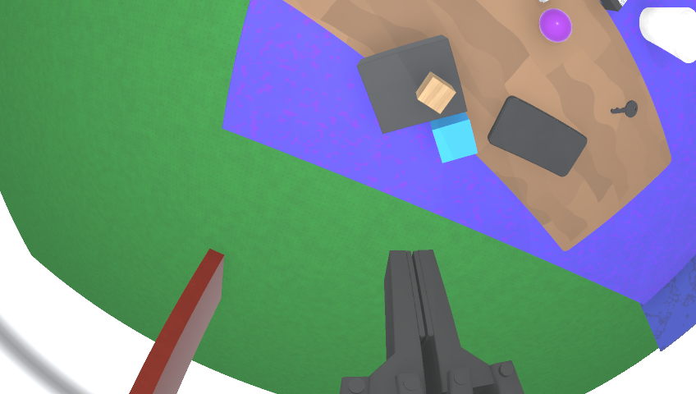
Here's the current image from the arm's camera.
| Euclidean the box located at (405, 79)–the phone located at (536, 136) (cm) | 21.1 |
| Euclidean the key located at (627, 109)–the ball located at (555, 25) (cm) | 20.6 |
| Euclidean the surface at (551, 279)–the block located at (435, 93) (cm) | 180.7 |
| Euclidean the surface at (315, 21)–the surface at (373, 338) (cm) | 222.0 |
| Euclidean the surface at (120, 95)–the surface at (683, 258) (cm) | 234.5 |
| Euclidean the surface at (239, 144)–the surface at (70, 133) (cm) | 139.7 |
